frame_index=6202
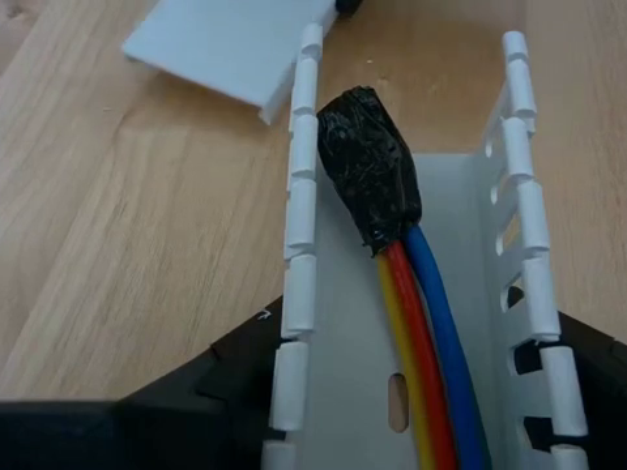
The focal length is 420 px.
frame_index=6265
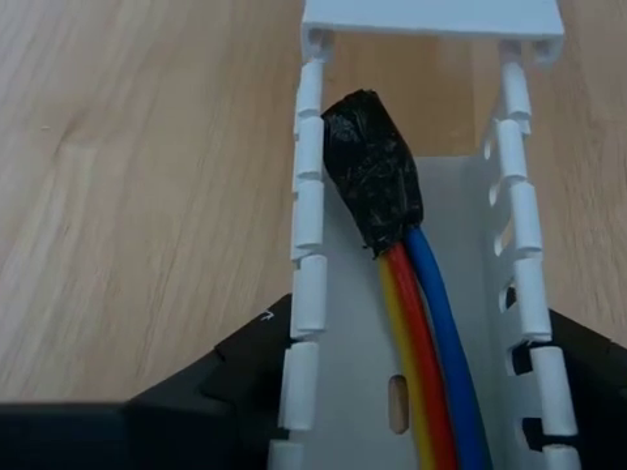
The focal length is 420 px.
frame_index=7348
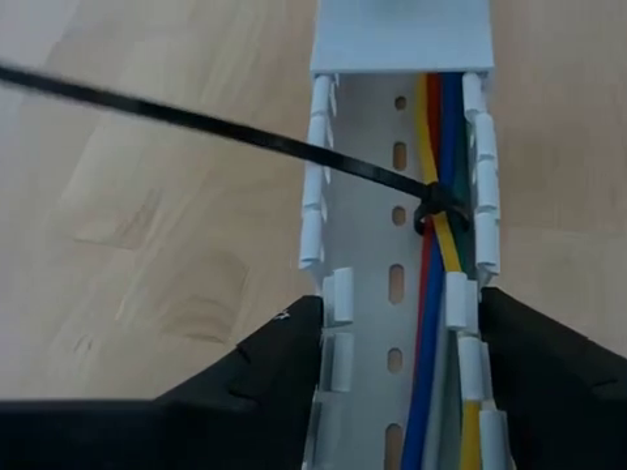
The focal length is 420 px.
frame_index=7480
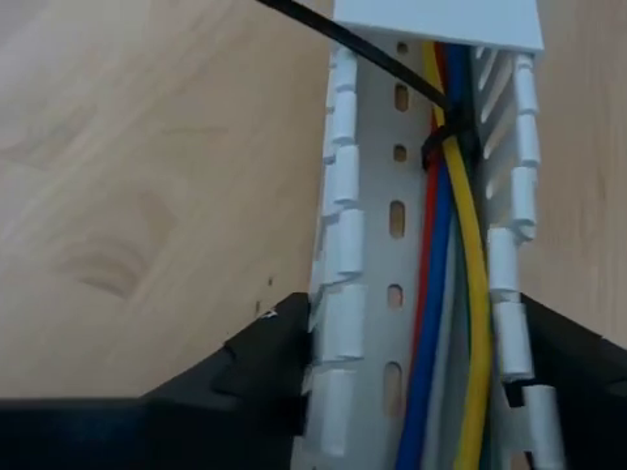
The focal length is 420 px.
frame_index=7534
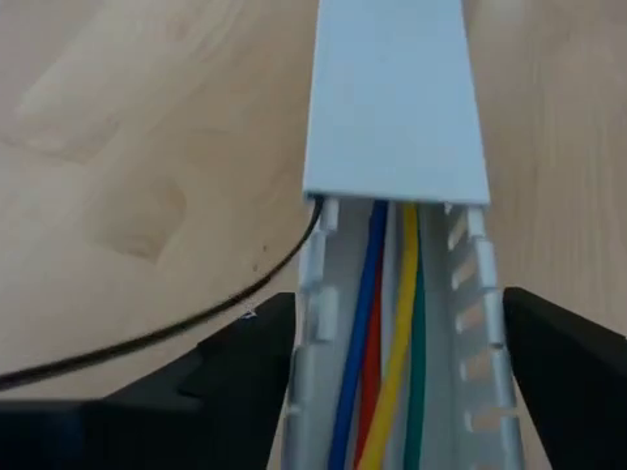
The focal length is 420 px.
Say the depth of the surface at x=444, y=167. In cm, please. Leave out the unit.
10.4
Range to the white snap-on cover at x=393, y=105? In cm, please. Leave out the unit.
11.2
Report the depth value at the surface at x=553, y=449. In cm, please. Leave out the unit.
7.8
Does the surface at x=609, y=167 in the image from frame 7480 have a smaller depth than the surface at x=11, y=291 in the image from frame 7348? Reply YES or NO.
YES
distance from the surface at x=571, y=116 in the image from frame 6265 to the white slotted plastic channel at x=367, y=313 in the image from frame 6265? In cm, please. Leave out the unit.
10.2
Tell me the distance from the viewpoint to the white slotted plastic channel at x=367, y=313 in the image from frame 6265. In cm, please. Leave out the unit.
11.2
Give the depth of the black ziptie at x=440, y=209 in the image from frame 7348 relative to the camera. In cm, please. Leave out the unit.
12.0
